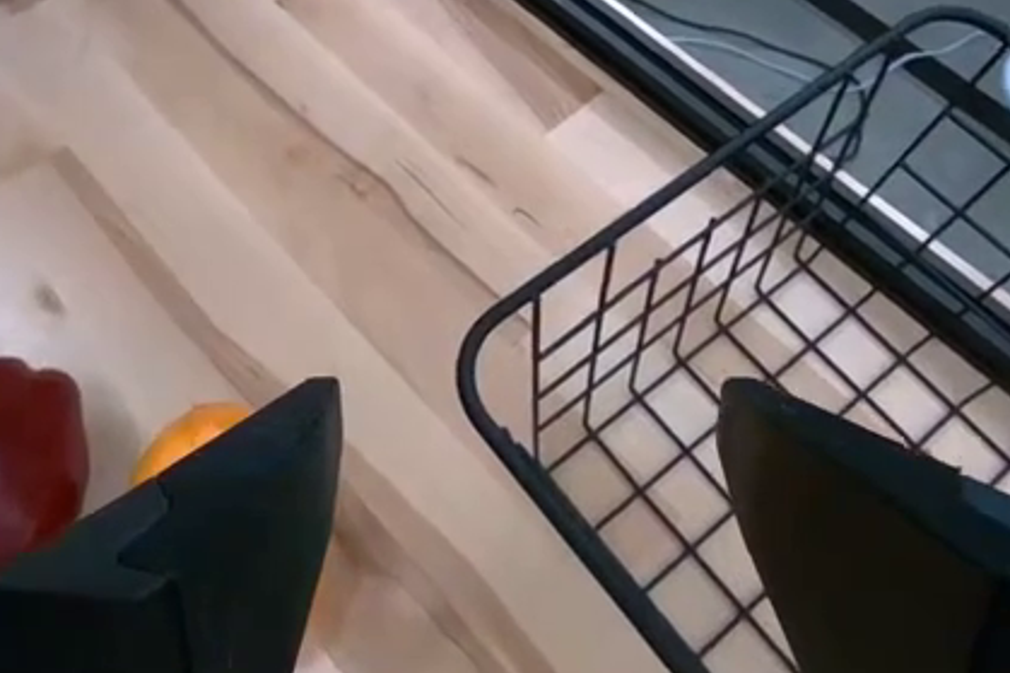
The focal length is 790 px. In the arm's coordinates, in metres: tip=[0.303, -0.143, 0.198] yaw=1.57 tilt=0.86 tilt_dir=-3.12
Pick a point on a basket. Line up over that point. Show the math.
Basket: pixel (835, 271)
Where the gripper would land: (515, 603)
Gap right in the picture ~ 0.145 m
Gap up in the picture ~ 0.138 m
Picture right, in the arm's axes = (cos(yaw), sin(yaw)) = (cos(1.57), sin(1.57)) = (0.001, 1.000)
Picture up, in the arm's axes = (-sin(yaw), cos(yaw)) = (-1.000, 0.001)
Move = gap right * picture right + gap up * picture up = 0.145 * (0.001, 1.000) + 0.138 * (-1.000, 0.001) = (-0.138, 0.145) m
Target = tip + move = (0.303, -0.143) + (-0.138, 0.145) = (0.165, 0.002) m
Distance to move = sqrt((-0.138)**2 + 0.145**2) = 0.200 m
Lined up before the move (within 0.02 m)? 0.200 >= 0.02, so no
